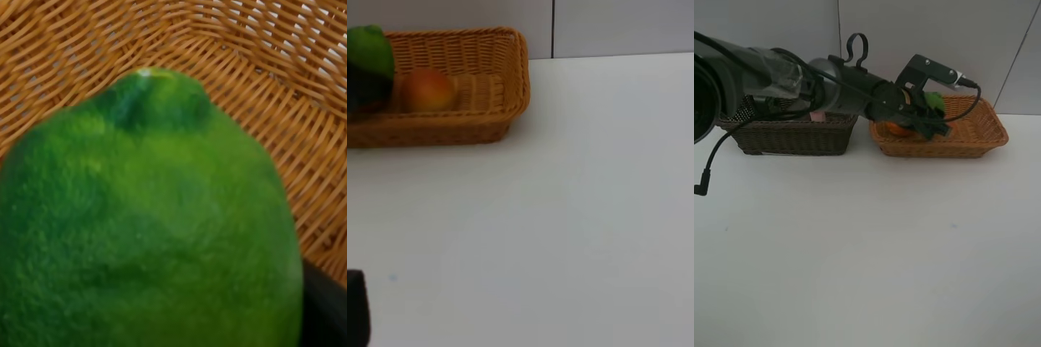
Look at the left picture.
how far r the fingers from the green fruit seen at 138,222 2.2 inches
